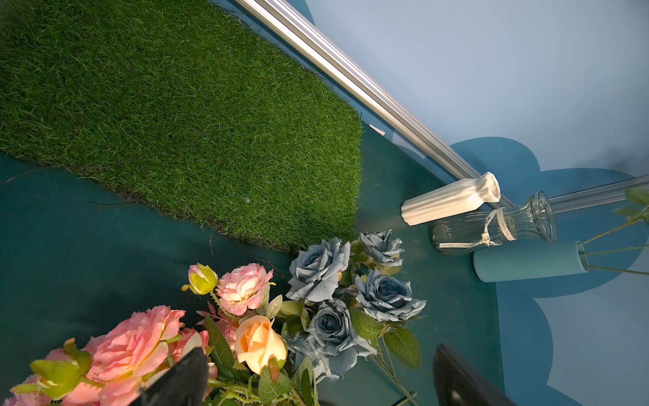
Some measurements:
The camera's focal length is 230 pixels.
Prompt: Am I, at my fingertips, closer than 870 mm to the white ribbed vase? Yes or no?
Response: Yes

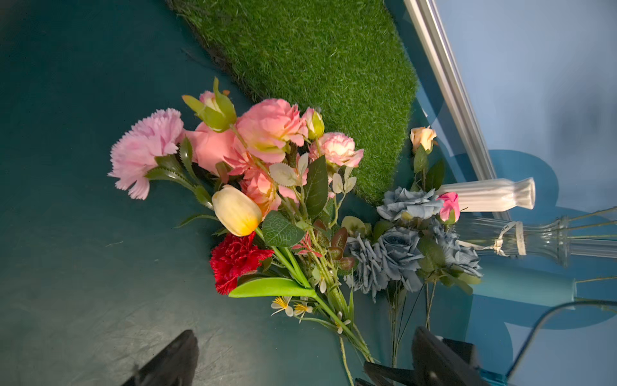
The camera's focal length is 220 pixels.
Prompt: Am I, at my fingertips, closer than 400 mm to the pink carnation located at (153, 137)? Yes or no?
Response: Yes

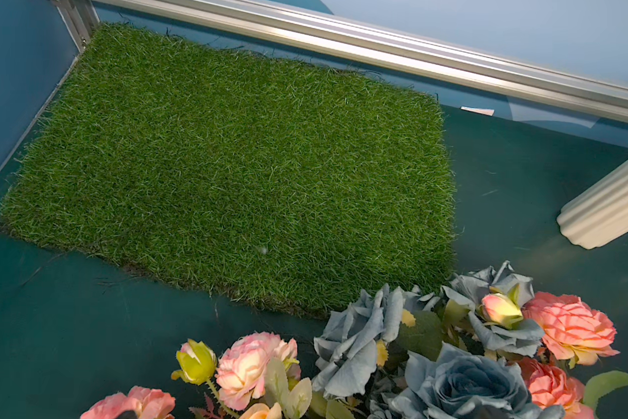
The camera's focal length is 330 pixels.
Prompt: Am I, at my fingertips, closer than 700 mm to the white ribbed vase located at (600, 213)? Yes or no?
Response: Yes

